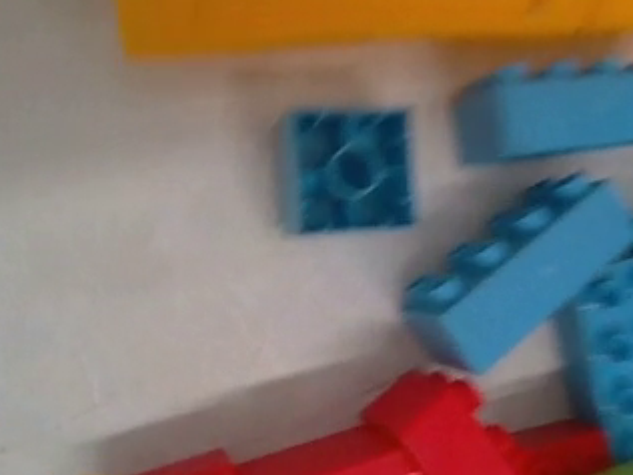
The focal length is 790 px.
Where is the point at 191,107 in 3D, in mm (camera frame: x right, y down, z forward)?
(-33, -35, 214)

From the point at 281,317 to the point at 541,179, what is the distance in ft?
0.298

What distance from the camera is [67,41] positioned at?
0.681ft

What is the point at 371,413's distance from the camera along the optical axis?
21.4 cm

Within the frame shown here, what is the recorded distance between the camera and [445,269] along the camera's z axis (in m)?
0.230

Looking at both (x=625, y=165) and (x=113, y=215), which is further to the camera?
(x=625, y=165)

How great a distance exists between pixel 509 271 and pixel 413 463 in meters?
0.054

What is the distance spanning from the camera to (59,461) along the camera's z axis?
20.4 centimetres

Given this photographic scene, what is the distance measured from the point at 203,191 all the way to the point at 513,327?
3.51 inches

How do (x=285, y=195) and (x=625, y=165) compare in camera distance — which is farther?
(x=625, y=165)

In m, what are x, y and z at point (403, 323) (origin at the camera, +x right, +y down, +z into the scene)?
(0.025, 0.025, 0.226)

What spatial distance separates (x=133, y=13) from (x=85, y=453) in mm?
108

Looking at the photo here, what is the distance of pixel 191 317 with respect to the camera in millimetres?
213

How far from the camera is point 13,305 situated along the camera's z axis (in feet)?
0.666

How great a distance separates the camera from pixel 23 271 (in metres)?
0.204

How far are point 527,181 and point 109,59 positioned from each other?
12.4cm

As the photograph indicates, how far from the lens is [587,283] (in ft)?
0.723

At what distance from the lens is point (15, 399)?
0.202 meters

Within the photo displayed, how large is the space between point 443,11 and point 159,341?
0.366ft

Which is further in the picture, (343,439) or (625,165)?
(625,165)

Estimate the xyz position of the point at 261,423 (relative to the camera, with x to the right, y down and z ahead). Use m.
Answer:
(-0.014, 0.050, 0.216)
